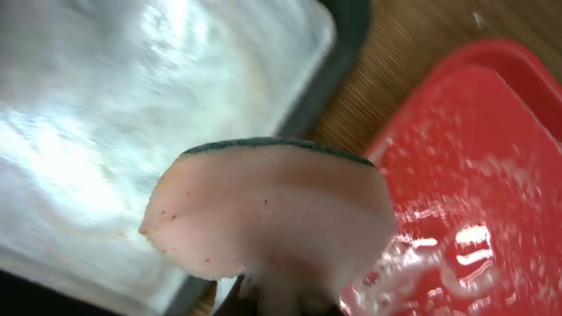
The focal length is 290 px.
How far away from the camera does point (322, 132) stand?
0.193 metres

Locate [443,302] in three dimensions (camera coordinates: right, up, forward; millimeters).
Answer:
(135, -121, 237)

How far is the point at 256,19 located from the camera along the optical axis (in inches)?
6.59

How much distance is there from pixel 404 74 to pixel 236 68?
11.0cm

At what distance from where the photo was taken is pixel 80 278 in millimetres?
198

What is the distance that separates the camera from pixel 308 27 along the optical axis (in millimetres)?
171

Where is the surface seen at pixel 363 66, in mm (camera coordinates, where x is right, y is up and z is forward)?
(53, 60, 185)

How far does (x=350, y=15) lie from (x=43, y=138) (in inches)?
8.00

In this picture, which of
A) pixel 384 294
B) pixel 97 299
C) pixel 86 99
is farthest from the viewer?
pixel 384 294

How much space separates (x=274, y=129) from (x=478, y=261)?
19.9 cm

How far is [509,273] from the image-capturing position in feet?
0.778

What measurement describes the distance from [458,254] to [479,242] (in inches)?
0.74

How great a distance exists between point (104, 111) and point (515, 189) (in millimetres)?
297

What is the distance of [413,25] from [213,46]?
5.01 inches

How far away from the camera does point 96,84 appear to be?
16.8 centimetres

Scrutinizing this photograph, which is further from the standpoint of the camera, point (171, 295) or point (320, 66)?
point (171, 295)

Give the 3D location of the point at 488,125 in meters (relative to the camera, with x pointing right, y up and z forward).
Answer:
(0.148, 0.023, 0.201)

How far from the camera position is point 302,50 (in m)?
0.174

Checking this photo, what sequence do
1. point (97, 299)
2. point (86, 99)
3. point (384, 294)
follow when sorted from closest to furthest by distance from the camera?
1. point (86, 99)
2. point (97, 299)
3. point (384, 294)

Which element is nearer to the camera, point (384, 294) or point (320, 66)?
point (320, 66)

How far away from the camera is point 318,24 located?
0.171 meters

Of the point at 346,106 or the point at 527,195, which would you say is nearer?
the point at 346,106

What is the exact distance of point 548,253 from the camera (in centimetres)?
23.6
